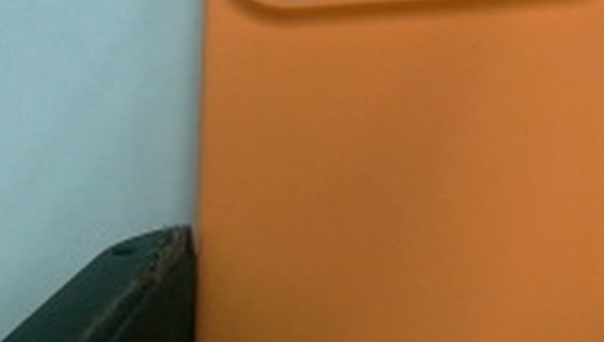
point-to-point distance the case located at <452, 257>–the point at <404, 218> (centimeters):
0.8
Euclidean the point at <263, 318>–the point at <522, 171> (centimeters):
3.7
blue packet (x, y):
can't see any blue packet
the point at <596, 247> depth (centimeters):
8.1
